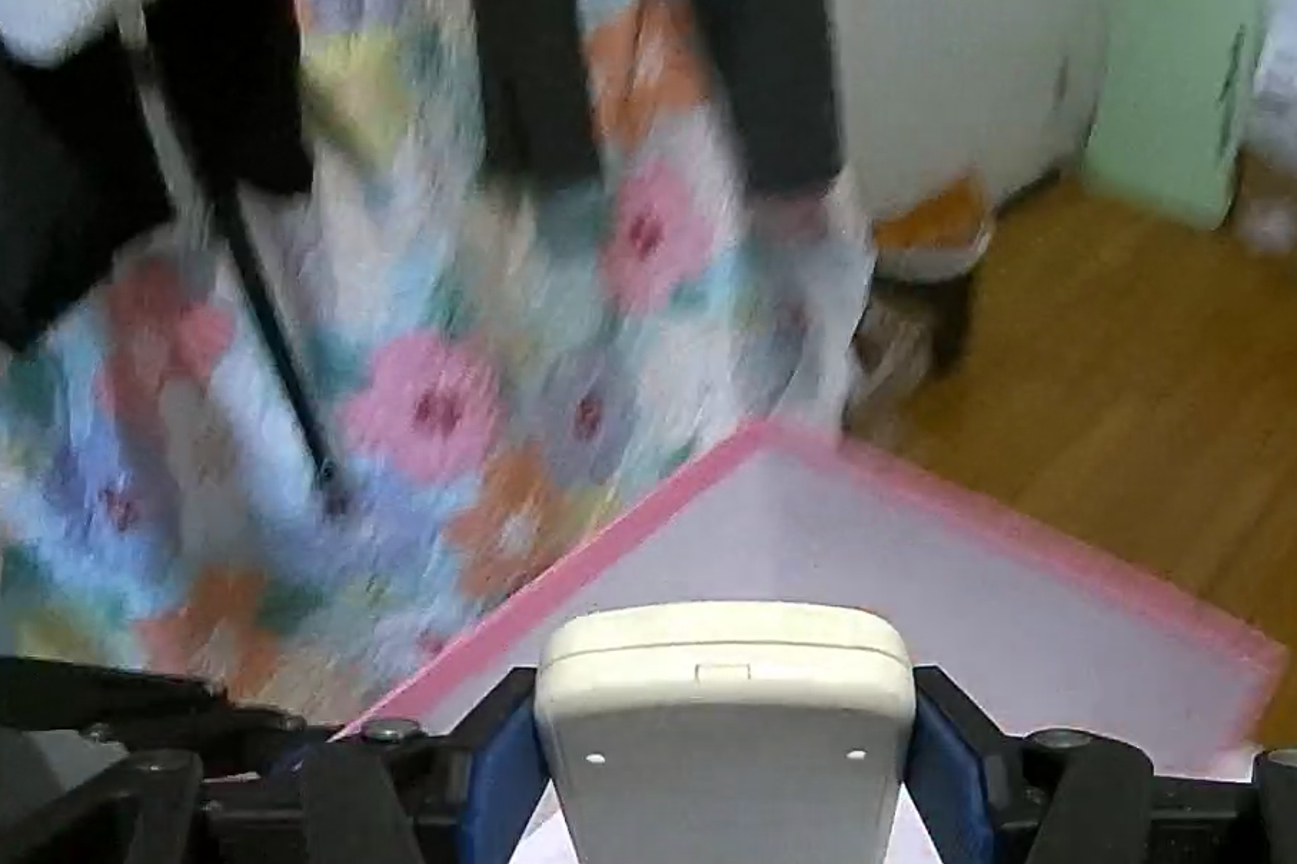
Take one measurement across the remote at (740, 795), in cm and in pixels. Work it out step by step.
Physical span ≈ 4.2 cm
Endpoints: (556, 798), (900, 793)
Span in the image = √((900 - 556)² + (798 - 793)²) = 344 px
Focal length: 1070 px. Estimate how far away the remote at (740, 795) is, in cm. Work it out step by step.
Depth = focal length · physical span / span in the image = 1070 · 4.2 / 344 = 13.1 cm
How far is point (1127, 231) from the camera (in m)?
2.192
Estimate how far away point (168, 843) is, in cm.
7.2
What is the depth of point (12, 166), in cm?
43.5
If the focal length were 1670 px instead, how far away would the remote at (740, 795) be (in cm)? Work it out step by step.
Depth = focal length · physical span / span in the image = 1670 · 4.2 / 344 = 20.4 cm
